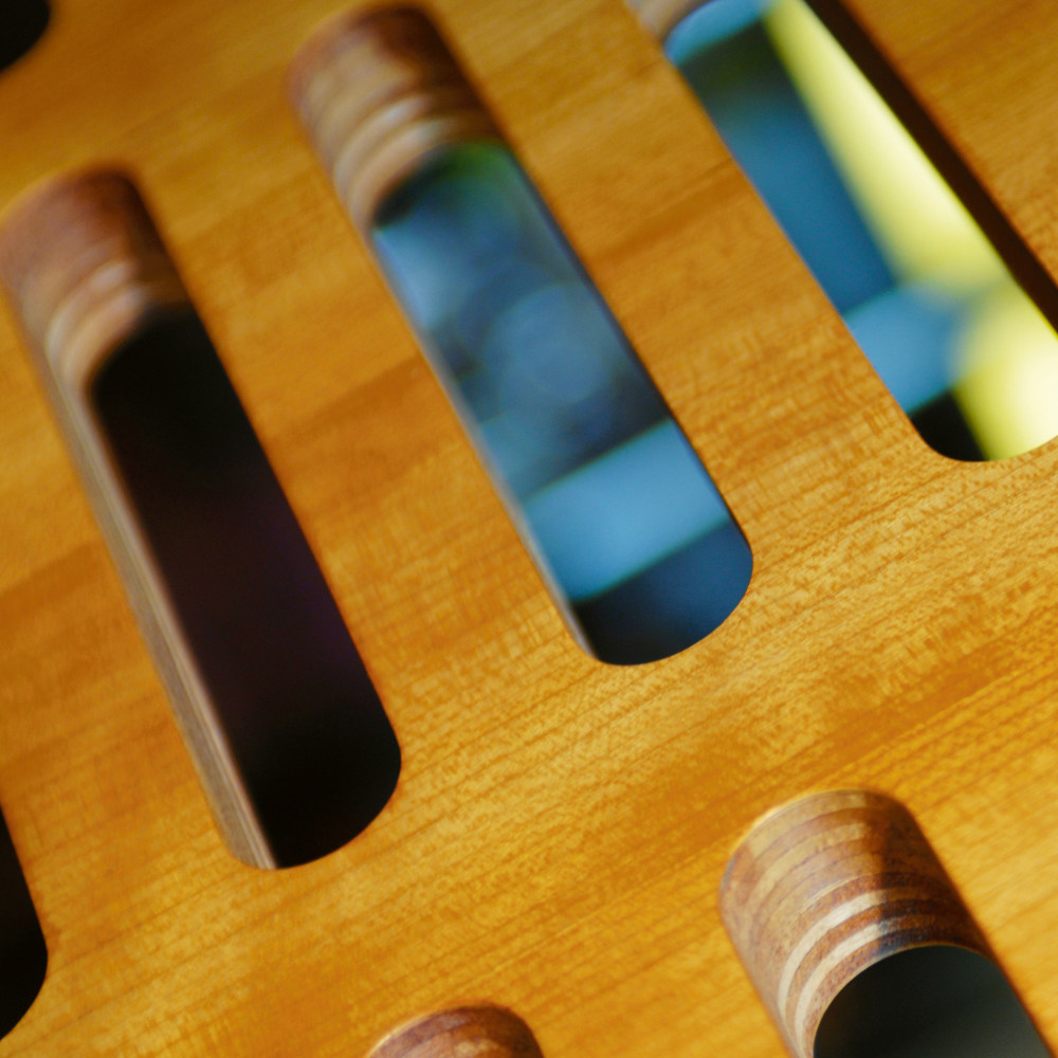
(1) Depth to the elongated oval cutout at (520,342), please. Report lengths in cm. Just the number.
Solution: 18.7
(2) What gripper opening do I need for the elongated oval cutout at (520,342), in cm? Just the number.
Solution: 1.7
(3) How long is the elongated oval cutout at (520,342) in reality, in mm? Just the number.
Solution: 70
